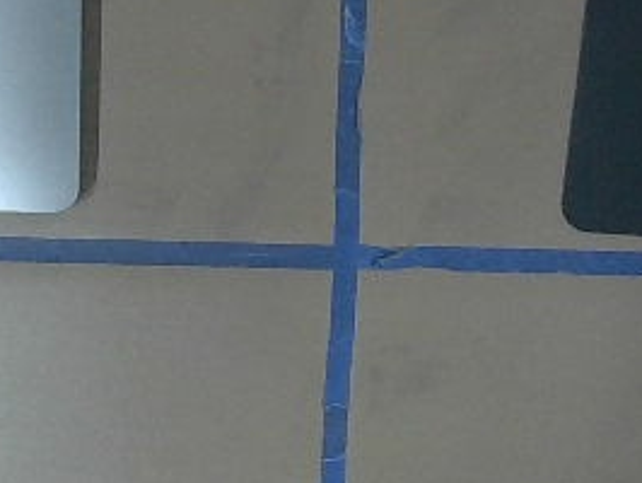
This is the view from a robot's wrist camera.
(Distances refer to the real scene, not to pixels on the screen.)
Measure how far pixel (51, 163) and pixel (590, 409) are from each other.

23.9 cm

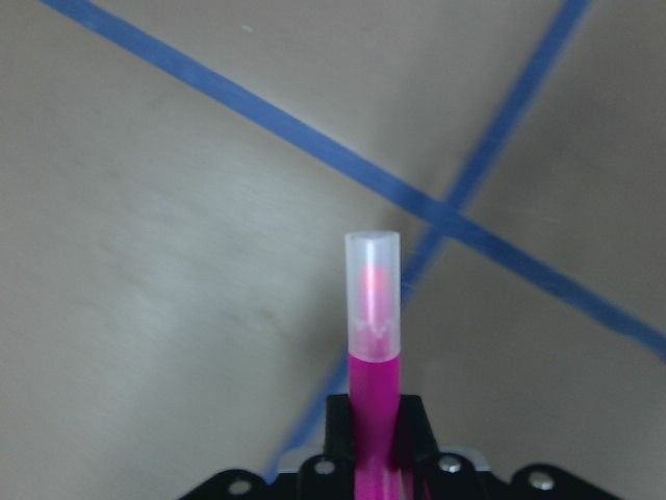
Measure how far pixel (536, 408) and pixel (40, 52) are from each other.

26.5 cm

